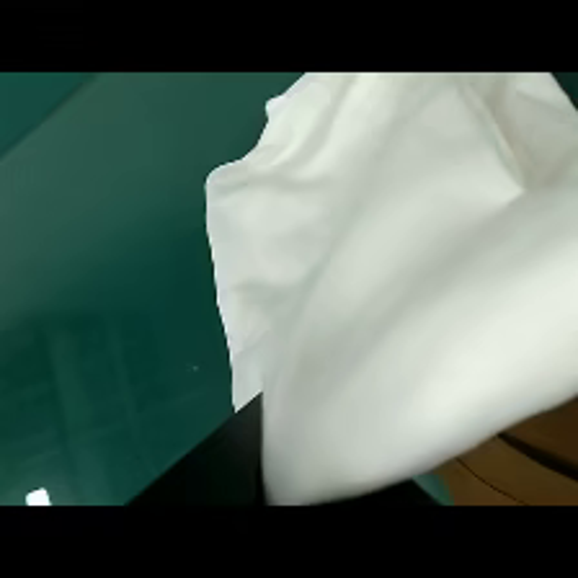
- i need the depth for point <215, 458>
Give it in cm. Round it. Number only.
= 12
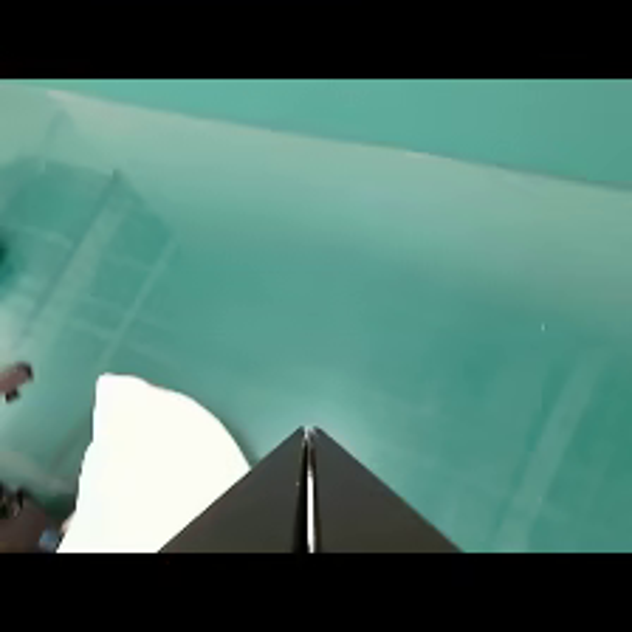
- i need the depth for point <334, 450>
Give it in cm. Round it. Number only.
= 15
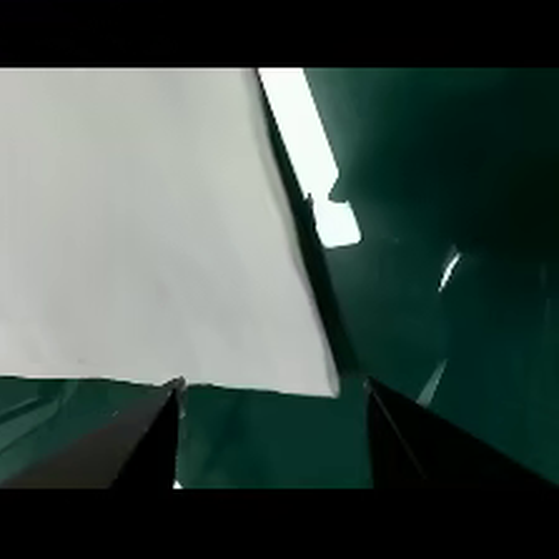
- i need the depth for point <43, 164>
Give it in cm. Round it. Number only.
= 22
